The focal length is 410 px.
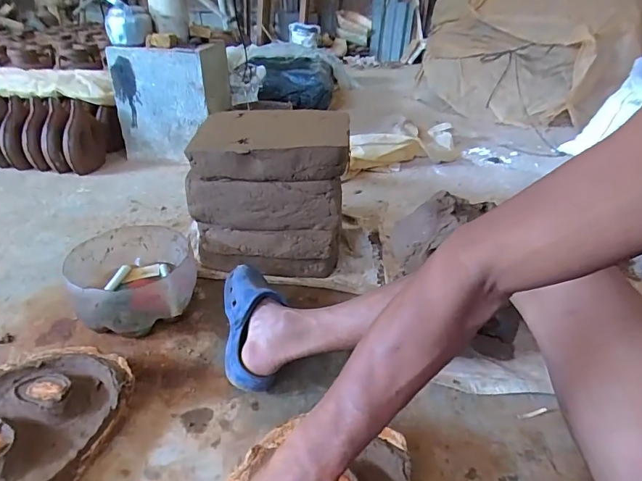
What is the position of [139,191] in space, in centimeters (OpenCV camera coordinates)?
(-59.5, -16.1, 129.9)

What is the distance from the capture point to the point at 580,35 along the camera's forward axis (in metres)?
1.867

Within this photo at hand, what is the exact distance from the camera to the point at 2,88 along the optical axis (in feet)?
4.723

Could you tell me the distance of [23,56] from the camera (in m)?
1.970

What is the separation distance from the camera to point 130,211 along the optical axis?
3.828 ft

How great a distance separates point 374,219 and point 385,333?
0.828 meters

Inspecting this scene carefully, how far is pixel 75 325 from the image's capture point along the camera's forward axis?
0.747 metres

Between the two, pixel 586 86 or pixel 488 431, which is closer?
pixel 488 431

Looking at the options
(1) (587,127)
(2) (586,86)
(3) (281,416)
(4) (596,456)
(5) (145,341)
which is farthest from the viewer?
(2) (586,86)

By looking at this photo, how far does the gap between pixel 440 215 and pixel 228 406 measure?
1.636ft

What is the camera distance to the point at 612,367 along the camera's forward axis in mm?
489

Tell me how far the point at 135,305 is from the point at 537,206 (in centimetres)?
61.3

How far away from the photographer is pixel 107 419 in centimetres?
55.6

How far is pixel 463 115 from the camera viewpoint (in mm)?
2123

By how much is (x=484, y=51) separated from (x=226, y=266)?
1.814 metres

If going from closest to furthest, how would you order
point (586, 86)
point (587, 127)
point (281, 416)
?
point (281, 416) < point (587, 127) < point (586, 86)

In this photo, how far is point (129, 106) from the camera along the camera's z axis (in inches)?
55.23

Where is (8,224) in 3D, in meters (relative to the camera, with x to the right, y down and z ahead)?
(-0.858, -0.045, 1.050)

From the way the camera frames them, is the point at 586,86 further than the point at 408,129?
Yes

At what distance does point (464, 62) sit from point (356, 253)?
1.579 m

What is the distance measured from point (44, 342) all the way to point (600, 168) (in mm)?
844

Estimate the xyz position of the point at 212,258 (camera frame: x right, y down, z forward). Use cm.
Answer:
(-24.5, 4.0, 91.2)

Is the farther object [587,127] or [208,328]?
[587,127]
